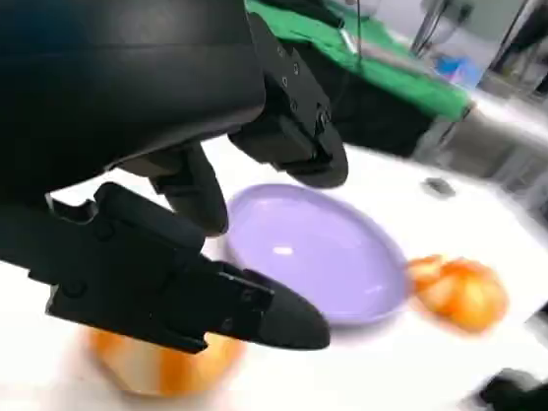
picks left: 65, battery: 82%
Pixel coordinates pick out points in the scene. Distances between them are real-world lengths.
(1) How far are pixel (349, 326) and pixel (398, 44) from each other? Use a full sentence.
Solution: The real-world distance between pixel (349, 326) and pixel (398, 44) is approximately 120.5cm.
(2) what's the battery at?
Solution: The battery is at 82%.
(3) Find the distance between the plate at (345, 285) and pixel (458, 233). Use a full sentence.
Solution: Going straight from the plate at (345, 285) to pixel (458, 233) covers 29.3cm.
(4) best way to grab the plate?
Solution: Pinch it by the rim.
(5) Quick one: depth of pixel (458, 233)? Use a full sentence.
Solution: The camera is separated from pixel (458, 233) by 58.9cm.
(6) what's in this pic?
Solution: A black robot gripper is over a white table with a light purple plate and blurry orange and white objects near it.
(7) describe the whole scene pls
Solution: A dark gripper reaches in from the left over a bright white tabletop. Beyond the table there's some green material over something dark, and a cluttered, out-of-focus room. The image is fairly blurry overall.
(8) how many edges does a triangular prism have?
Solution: Nine edges
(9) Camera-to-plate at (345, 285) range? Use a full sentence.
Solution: In camera coordinates, the plate at (345, 285) has a depth of 38.8cm.
